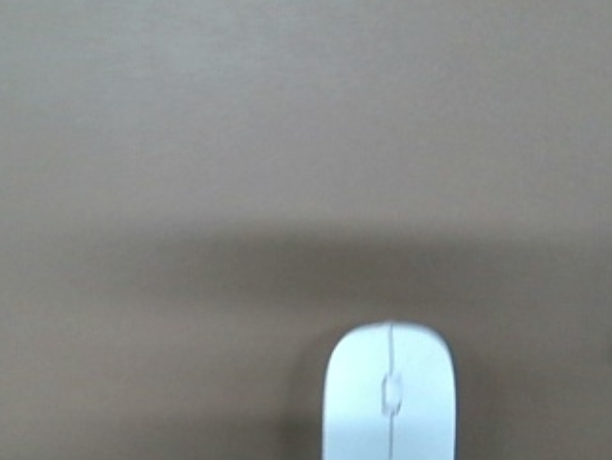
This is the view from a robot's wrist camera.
Distance of the mouse from the lens, in centimetres? Not visible? Then just say none.
32.2cm
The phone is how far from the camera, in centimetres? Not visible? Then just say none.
none
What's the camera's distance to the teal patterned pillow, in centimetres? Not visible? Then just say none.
none
